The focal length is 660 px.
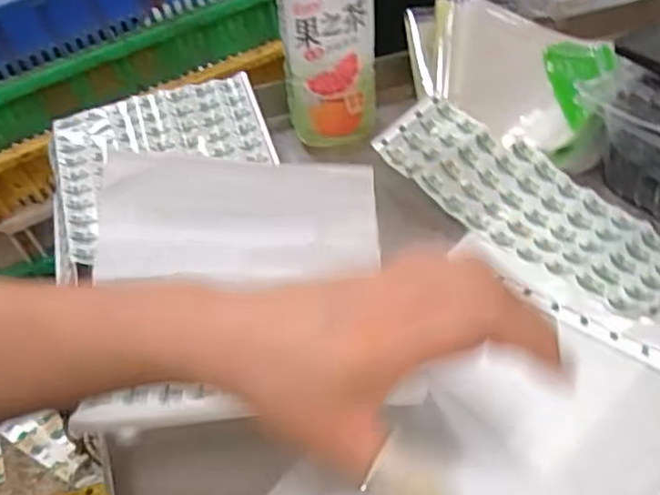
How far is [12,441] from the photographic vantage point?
1.34 meters

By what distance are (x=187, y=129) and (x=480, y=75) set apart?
30.2cm

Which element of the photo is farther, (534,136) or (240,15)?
(240,15)

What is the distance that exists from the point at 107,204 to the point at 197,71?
37.2 cm

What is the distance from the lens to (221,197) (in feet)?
1.58

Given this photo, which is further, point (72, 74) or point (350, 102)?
point (72, 74)

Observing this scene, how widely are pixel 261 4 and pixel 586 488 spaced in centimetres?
61.4

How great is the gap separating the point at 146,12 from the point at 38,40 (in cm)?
11.9

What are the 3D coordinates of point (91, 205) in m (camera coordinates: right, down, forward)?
(-0.197, -0.036, 0.539)

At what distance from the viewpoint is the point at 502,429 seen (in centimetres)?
40.9

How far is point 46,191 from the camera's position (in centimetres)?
80.5

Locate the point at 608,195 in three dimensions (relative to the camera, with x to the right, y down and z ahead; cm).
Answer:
(23.8, -4.6, 55.9)

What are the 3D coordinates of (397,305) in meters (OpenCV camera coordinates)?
(0.026, 0.022, 0.261)

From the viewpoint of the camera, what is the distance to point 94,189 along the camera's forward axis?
55.4cm

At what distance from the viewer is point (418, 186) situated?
0.57 meters

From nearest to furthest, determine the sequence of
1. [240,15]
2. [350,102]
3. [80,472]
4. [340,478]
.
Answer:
1. [340,478]
2. [350,102]
3. [240,15]
4. [80,472]

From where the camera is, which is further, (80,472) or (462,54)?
(80,472)

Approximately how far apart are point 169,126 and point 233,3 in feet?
0.75

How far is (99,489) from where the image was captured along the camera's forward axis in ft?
3.63

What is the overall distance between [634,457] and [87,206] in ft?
1.42

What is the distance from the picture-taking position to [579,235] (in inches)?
20.45

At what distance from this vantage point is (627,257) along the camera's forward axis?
19.43 inches

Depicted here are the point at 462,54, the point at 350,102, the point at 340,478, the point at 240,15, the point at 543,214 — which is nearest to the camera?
the point at 340,478
